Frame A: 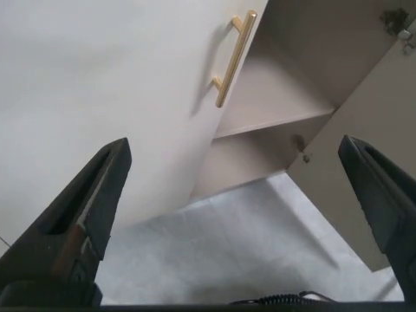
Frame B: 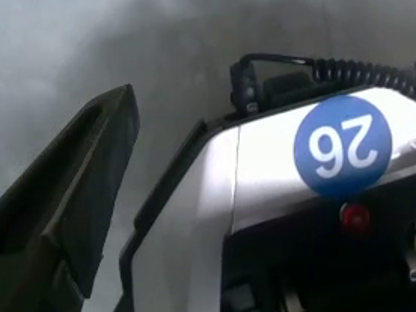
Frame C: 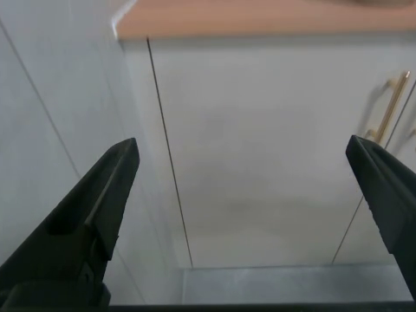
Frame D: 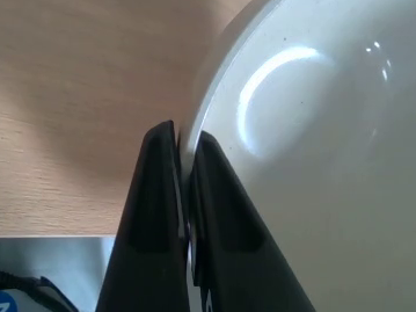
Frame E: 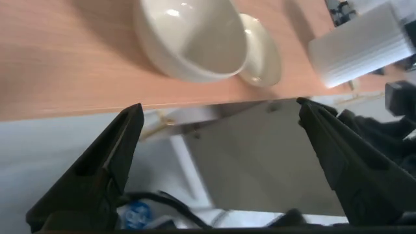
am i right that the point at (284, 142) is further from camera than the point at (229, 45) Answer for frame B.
no
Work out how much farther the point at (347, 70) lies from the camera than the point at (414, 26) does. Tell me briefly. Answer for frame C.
Close to 48 millimetres.
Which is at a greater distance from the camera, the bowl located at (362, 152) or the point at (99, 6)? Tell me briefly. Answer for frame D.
It would be the bowl located at (362, 152).
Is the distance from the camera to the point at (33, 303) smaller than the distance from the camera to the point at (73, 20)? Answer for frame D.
no
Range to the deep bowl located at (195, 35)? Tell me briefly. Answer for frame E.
It's roughly 321 millimetres from the lens.
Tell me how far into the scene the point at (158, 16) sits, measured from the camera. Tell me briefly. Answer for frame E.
The point at (158, 16) sits about 293 millimetres away.
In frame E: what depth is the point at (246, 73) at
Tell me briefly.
Close to 395 millimetres.
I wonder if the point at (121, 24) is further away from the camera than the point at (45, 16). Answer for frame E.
yes
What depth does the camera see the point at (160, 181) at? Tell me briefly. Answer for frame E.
It's about 1068 millimetres away.
